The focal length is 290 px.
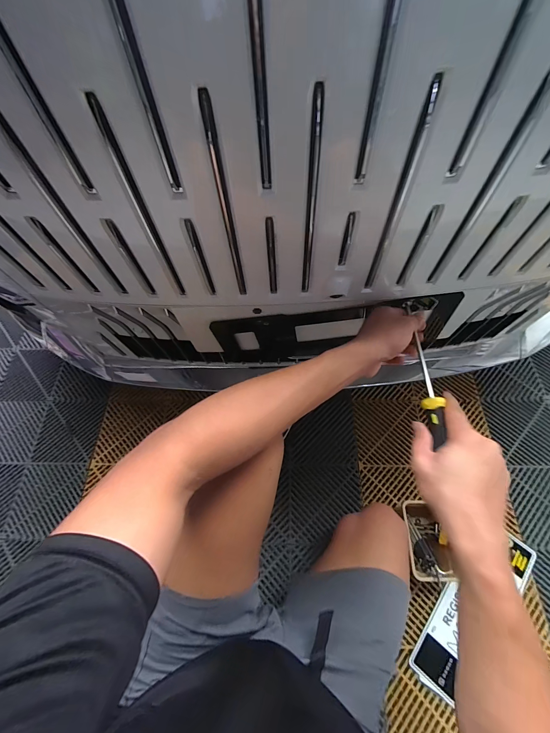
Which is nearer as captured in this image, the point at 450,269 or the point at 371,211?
the point at 371,211

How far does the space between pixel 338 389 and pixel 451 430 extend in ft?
0.426

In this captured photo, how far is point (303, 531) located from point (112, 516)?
2.216ft

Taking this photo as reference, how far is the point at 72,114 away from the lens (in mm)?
223

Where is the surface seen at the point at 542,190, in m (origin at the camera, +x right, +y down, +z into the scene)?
(0.264, -0.174, 0.285)

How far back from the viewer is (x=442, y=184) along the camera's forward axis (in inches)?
10.76

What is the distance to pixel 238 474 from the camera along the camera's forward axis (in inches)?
13.13

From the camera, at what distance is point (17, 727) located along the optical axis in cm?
11.7

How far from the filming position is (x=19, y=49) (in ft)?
0.645

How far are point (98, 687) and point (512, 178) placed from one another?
0.479 m

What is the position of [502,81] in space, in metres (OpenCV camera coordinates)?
(0.166, -0.208, 0.211)

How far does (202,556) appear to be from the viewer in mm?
341

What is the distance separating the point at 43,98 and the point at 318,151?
213 millimetres

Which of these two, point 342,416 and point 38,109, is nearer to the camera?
point 38,109

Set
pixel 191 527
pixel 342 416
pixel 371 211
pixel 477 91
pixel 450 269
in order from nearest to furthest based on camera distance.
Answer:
1. pixel 477 91
2. pixel 371 211
3. pixel 191 527
4. pixel 450 269
5. pixel 342 416

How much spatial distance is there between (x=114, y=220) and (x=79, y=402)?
842 millimetres

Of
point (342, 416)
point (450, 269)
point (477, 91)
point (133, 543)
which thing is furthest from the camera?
point (342, 416)

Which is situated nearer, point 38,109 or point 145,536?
point 145,536

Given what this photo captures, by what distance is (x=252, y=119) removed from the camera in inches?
8.80

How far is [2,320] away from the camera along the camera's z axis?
1.054 metres

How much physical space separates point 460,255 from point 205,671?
58.2 centimetres

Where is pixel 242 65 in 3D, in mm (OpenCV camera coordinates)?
(-22, -206, 197)

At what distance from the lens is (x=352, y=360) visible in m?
0.338
